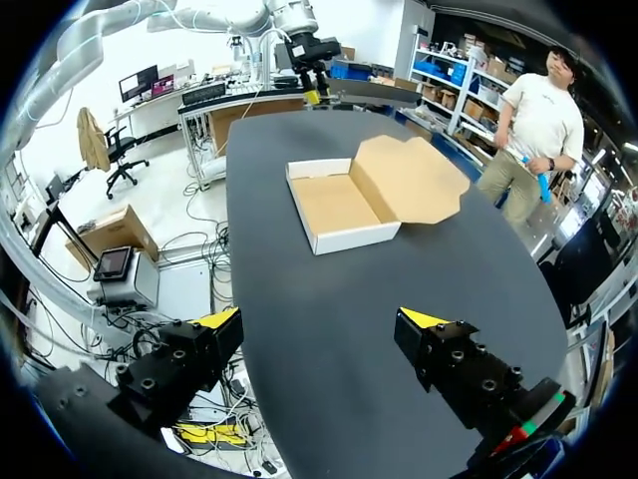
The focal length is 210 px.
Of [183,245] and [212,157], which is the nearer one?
[183,245]

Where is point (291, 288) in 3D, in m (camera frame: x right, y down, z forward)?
(-0.040, 0.065, 0.273)

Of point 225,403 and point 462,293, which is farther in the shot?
point 225,403

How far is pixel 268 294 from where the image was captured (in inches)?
10.38

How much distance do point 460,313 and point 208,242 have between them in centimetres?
130.4

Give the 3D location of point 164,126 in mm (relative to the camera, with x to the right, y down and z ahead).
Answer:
(-2434, -1771, 2229)

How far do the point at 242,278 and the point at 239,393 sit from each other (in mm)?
769

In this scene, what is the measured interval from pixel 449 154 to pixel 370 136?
216.3cm

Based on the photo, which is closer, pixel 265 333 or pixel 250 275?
pixel 265 333

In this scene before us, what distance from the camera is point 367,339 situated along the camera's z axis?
0.236 m

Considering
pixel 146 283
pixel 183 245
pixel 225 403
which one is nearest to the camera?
pixel 225 403

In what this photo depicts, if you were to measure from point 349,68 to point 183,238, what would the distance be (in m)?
2.213

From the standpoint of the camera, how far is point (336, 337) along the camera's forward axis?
236mm

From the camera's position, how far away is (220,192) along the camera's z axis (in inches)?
58.93

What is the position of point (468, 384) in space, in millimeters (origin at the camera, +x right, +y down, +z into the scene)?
(45, 44, 41)

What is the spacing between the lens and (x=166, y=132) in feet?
7.582

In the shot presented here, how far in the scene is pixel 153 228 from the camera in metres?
1.226

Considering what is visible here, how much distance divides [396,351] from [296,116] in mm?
793

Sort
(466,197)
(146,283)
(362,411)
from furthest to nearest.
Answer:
1. (146,283)
2. (466,197)
3. (362,411)

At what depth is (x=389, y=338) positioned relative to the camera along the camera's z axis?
0.782 feet

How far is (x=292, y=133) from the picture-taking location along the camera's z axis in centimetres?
58.4

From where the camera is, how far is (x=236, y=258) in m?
0.293

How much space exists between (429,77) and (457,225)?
3653mm
